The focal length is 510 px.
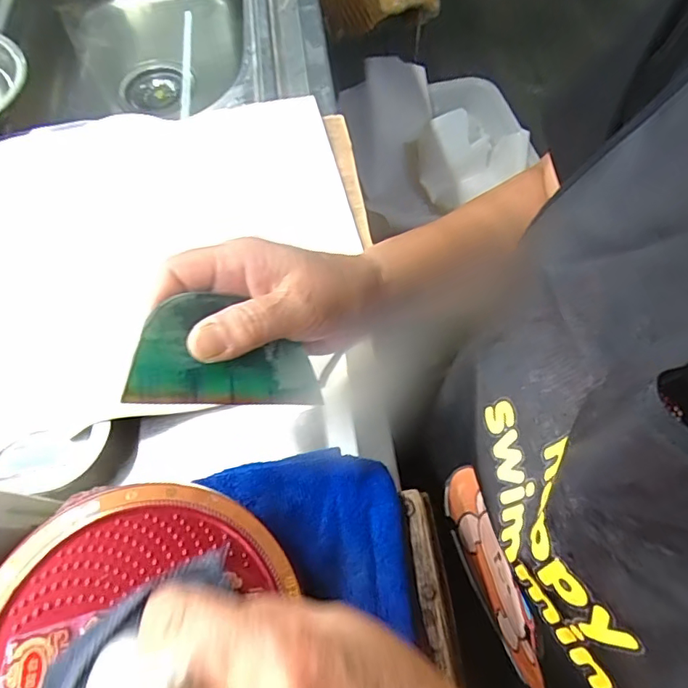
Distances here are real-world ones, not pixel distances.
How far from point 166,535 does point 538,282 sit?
0.700 ft

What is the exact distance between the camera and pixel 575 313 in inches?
9.43

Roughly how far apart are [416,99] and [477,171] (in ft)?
0.99

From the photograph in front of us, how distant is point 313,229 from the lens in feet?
2.49

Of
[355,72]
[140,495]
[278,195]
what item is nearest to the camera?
[140,495]

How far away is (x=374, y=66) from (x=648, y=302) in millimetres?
1084

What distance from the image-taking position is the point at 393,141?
1.23m

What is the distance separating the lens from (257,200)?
26.55 inches

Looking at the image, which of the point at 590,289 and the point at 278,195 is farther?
the point at 278,195

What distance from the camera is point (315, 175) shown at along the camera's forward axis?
0.67 m

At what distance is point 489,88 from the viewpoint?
43.49 inches

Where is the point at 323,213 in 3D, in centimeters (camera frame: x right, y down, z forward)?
(-3.0, -19.1, 74.5)

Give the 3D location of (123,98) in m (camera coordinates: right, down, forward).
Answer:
(-0.289, -0.321, 0.662)

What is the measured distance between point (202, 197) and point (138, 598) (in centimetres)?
51.4

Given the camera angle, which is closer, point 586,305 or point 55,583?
point 55,583

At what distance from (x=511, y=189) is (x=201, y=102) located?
497 millimetres

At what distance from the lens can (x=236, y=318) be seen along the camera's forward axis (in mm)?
238

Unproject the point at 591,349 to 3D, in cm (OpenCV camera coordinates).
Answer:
(11.0, 0.2, 23.0)

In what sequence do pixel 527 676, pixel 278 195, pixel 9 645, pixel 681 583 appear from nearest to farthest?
pixel 681 583 < pixel 9 645 < pixel 527 676 < pixel 278 195

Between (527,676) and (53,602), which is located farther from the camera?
(527,676)

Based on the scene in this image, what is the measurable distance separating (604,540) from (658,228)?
11.6 cm

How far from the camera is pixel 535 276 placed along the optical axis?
0.865 ft

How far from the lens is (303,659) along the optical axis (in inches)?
5.87
